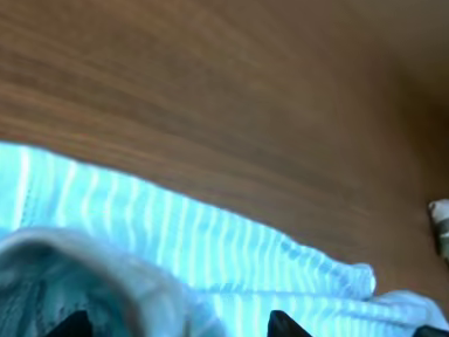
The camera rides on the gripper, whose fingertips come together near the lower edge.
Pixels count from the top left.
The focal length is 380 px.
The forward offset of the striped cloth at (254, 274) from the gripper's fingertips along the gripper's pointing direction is 9cm.
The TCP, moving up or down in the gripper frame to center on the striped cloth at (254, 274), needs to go 5cm down.
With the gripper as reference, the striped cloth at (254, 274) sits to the right.
